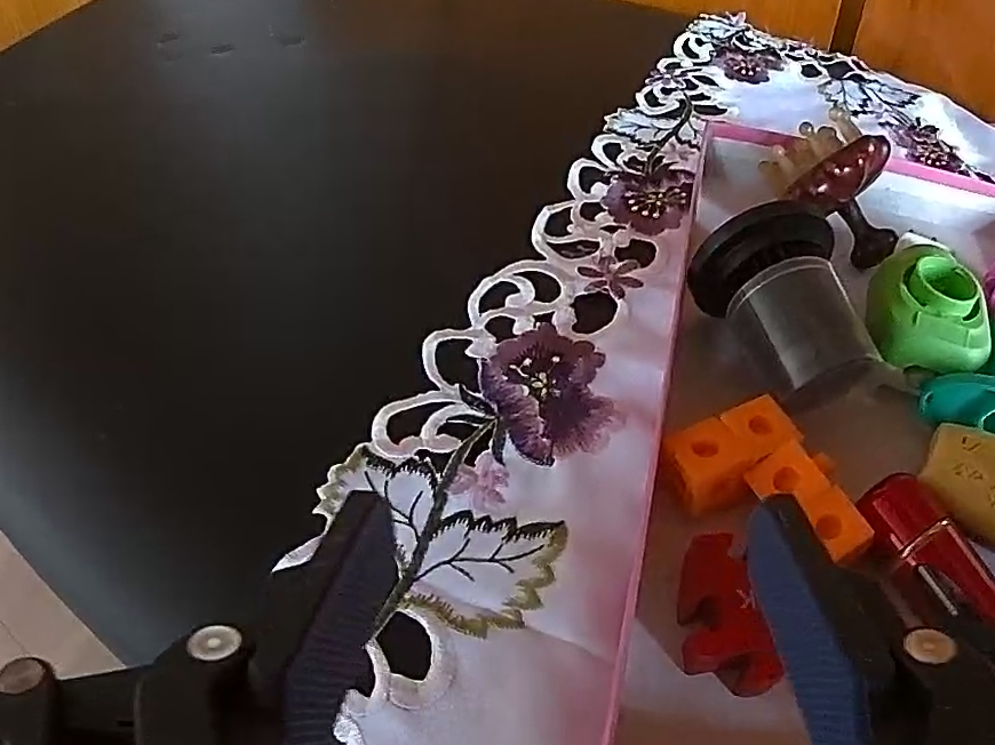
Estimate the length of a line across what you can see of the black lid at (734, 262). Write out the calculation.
True span ~ 5.5 cm
Opposite edges: (688, 288), (820, 215)
Span in the image = sqrt((820 - 688)**2 + (288 - 215)**2) = 151 px
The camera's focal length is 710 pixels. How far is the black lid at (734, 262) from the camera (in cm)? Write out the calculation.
Depth = focal length * true span / span in the image = 710 * 5.5 / 151 = 25.9 cm
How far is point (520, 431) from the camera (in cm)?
23.4
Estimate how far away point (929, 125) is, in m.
0.427
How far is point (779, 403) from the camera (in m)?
0.222
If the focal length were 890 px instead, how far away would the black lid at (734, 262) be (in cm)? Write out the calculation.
Depth = focal length * true span / span in the image = 890 * 5.5 / 151 = 32.4 cm
